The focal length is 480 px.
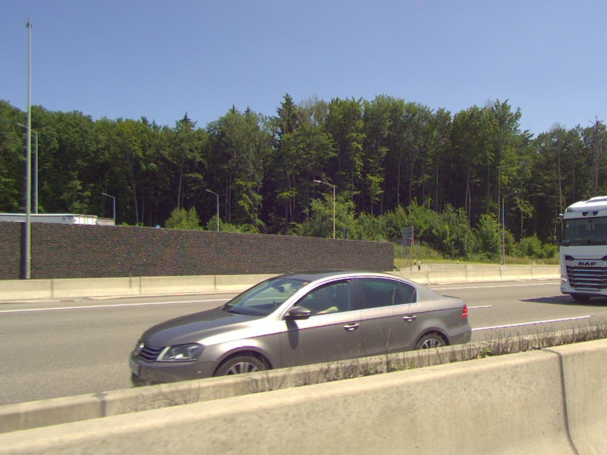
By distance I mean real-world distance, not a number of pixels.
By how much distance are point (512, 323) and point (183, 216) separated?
243 ft

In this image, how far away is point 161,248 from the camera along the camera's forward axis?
2610cm

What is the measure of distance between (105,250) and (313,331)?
2138cm

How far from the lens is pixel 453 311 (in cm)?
650

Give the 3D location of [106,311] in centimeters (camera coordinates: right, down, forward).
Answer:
(-593, 244, 1439)

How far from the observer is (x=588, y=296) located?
18.1 metres

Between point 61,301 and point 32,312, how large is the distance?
3692 mm

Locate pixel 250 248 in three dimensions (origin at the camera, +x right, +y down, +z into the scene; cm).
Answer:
(-330, 124, 2964)

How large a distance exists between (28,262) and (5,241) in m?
1.39

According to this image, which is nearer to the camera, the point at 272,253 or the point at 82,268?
the point at 82,268

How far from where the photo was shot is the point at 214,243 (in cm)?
2810

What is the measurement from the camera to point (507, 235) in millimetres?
69011

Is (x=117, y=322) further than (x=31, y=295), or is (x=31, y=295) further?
(x=31, y=295)

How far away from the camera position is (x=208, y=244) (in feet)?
91.1

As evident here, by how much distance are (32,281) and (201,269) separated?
950cm

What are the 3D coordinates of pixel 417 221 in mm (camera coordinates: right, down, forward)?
(16708, -778, 69084)

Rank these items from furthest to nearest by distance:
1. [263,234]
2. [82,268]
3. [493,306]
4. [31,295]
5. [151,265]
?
[263,234] → [151,265] → [82,268] → [31,295] → [493,306]

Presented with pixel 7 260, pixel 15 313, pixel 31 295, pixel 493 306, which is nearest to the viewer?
pixel 493 306

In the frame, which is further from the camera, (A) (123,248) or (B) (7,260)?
(A) (123,248)

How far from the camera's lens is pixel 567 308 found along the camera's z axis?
14.2m

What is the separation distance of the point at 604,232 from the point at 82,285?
71.2 feet

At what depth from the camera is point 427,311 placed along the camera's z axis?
632cm

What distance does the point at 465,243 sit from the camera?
65272mm
